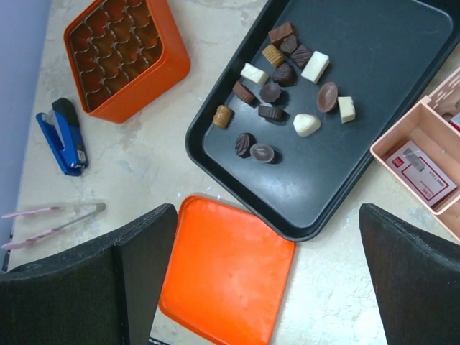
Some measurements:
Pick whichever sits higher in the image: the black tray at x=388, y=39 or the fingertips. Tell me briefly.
The black tray at x=388, y=39 is higher in the image.
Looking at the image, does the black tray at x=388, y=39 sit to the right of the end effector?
yes
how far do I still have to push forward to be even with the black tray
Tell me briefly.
About 0.289 meters.
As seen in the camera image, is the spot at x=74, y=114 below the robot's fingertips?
No.
